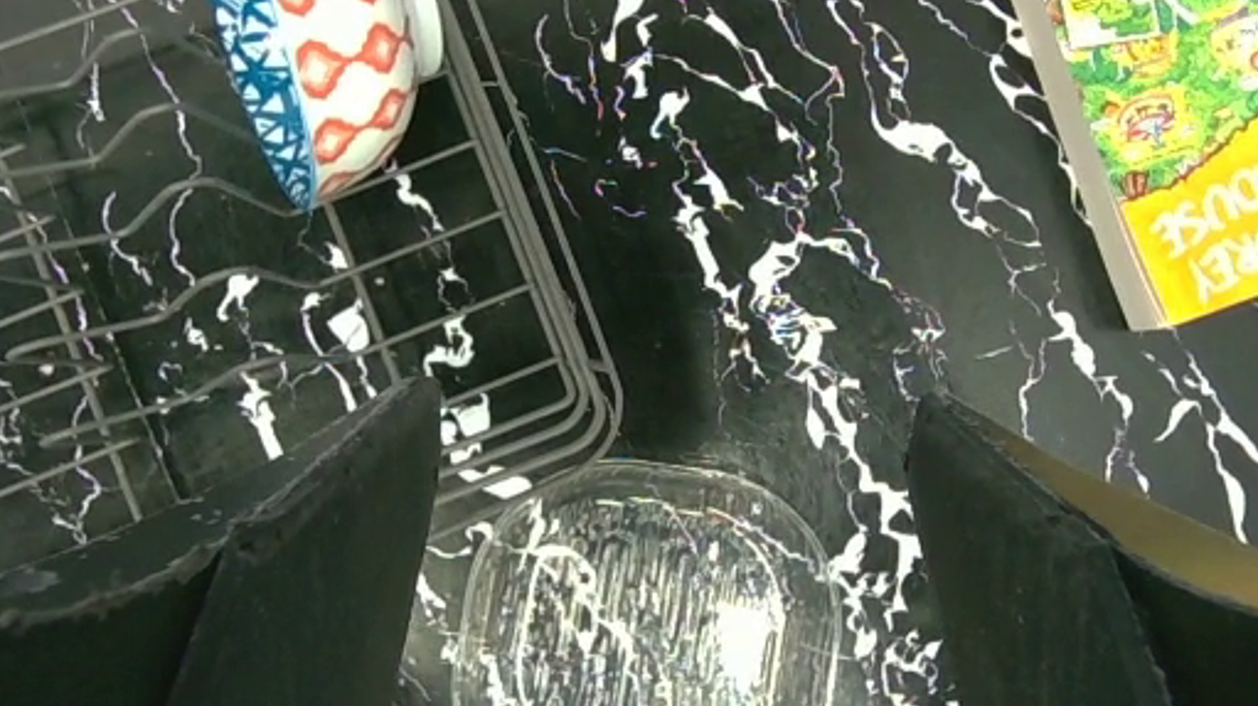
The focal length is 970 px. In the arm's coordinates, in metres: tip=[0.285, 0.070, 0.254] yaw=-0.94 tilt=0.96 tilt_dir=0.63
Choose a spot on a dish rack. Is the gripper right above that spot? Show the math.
Dish rack: at (116, 321)
Where the gripper would land: (671, 393)
Offset right in the picture: about -0.224 m
Offset up in the picture: about 0.030 m
Picture right, in the arm's axes = (cos(yaw), sin(yaw)) = (cos(-0.94), sin(-0.94)) = (0.590, -0.808)
Picture up, in the arm's axes = (-sin(yaw), cos(yaw)) = (0.808, 0.590)
Move = offset right * picture right + offset up * picture up = -0.224 * (0.590, -0.808) + 0.030 * (0.808, 0.590) = (-0.108, 0.199) m
Goal = tip + move = (0.285, 0.070) + (-0.108, 0.199) = (0.177, 0.269) m
Length of the move = sqrt((-0.108)^2 + 0.199^2) = 0.226 m
Lined up (within 0.02 m)? 0.226 >= 0.02, so no
